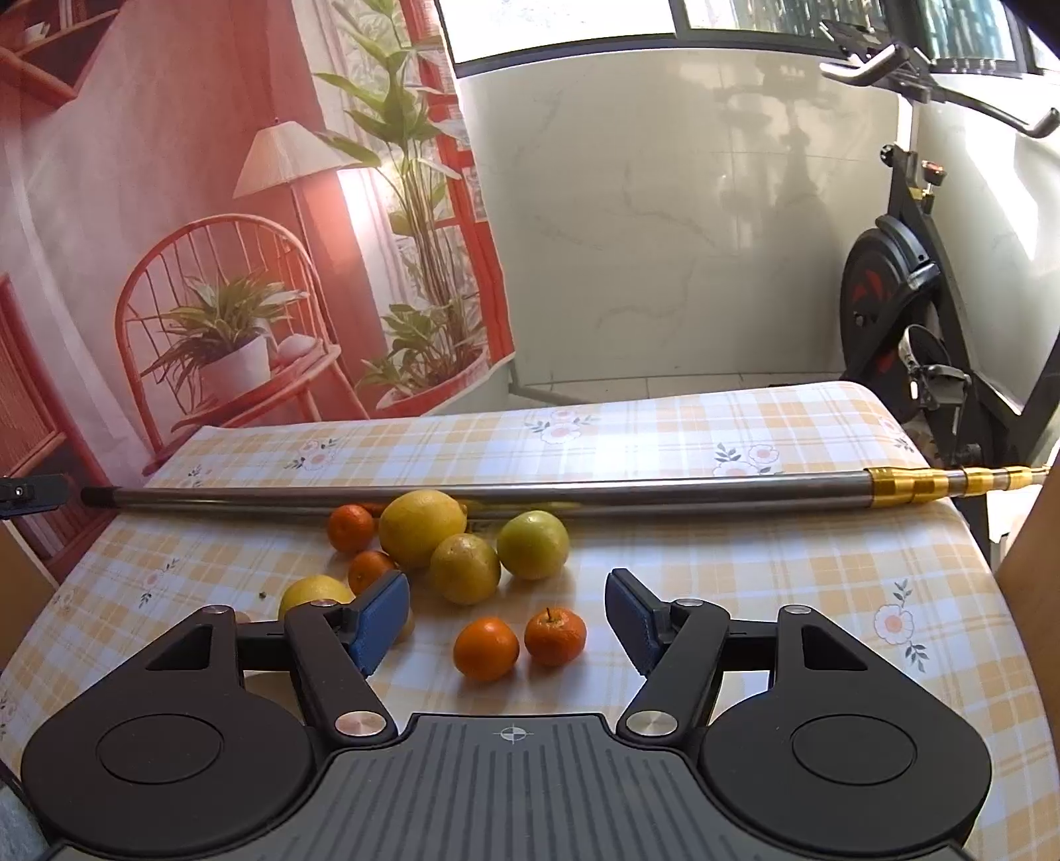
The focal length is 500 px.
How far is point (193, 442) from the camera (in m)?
0.654
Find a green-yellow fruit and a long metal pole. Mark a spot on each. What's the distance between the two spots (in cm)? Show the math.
Green-yellow fruit: pixel (531, 542), depth ~ 30.9 cm
Long metal pole: pixel (881, 485), depth ~ 28.5 cm
Gap in the image plane ~ 25.9 cm
Depth gap = 30.9 - 28.5 = 2.4 cm
Straight-line distance = sqrt(gap in the image plane**2 + depth gap**2) = sqrt(25.9**2 + 2.4**2) = 26.0 cm
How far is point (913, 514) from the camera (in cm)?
28.1
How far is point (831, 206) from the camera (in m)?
1.023
